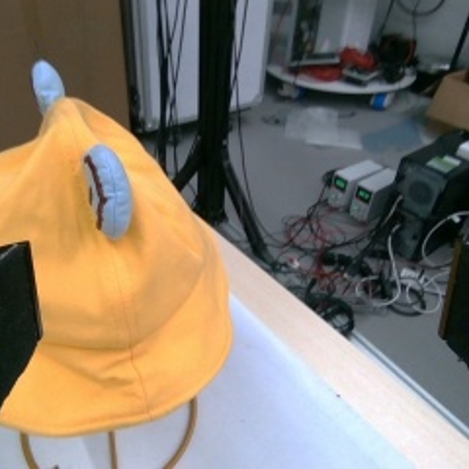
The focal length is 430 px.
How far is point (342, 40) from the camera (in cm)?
269.4
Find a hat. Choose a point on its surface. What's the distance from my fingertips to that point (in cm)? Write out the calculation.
Where the fingertips would meet: at (227, 258), depth: about 11.2 cm
Hat: at (73, 192), depth: about 20.6 cm
Ahead = object depth - fingertip depth = 20.6 - 11.2 = 9.4 cm
Right of the fingertips: about -6.7 cm
Down from the fingertips: about -2.6 cm
Straight-line distance = sqrt(ahead^2 + right^2 + down^2) = sqrt(9.4^2 + (-6.7)^2 + (-2.6)^2) = 11.8 cm
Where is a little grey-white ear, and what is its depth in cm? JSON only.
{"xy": [47, 85], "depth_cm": 25.6}
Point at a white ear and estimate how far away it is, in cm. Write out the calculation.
Pixel: (108, 182)
Edges: (100, 144), (119, 236)
Size in pixels = sqrt((119 - 100)^2 + (236 - 144)^2) = 94 px
True size: about 4.1 cm
Depth = focal length * true size / size in pixels = 430 * 4.1 / 94 = 18.8 cm
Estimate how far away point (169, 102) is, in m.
1.277
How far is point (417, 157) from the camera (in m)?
1.375
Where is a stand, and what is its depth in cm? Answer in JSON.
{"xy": [210, 161], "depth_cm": 149.7}
